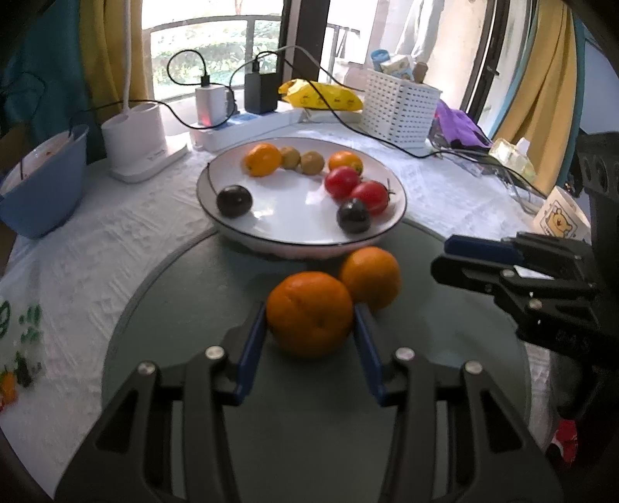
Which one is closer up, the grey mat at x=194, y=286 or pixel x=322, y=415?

pixel x=322, y=415

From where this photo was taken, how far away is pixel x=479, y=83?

58.5 cm

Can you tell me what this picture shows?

A gripper has its jaws around an orange fruit on a round grey surface, with a white plate of small round fruit behind it, a second gripper at the right, and chargers, cables and a white basket near a window.

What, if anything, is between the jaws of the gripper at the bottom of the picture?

An orange citrus fruit

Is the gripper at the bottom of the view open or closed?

Partly open

